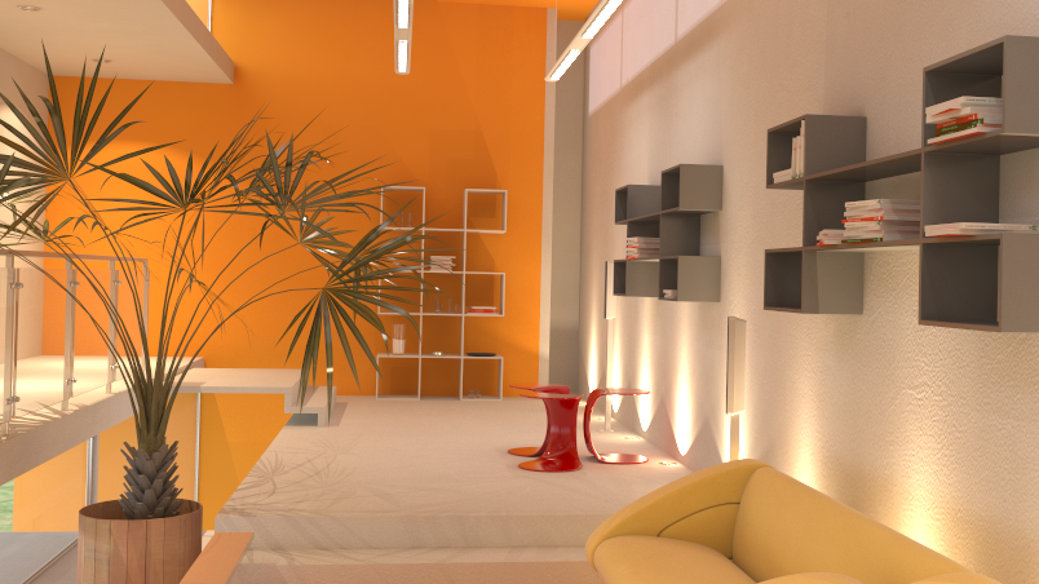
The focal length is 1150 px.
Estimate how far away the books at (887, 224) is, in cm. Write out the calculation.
Endpoints: (844, 225), (920, 225)
Actual size ≈ 26.2 cm
Size in the image = 920 - 844 = 76 px
Depth = focal length * actual size / size in the image = 1150 * 26.2 / 76 = 396.4 cm
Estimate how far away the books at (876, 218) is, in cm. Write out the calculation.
Endpoints: (844, 219), (919, 218)
Actual size ≈ 26.0 cm
Size in the image = sqrt((919 - 844)^2 + (219 - 218)^2) = 75 px
Depth = focal length * actual size / size in the image = 1150 * 26.0 / 75 = 398.7 cm
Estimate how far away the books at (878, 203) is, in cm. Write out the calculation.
Endpoints: (845, 204), (919, 203)
Actual size ≈ 25.7 cm
Size in the image = sqrt((919 - 845)^2 + (204 - 203)^2) = 74 px
Depth = focal length * actual size / size in the image = 1150 * 25.7 / 74 = 399.4 cm
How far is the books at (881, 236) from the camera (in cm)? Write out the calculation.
Endpoints: (843, 237), (919, 236)
Actual size ≈ 26.4 cm
Size in the image = sqrt((919 - 843)^2 + (237 - 236)^2) = 76 px
Depth = focal length * actual size / size in the image = 1150 * 26.4 / 76 = 399.5 cm
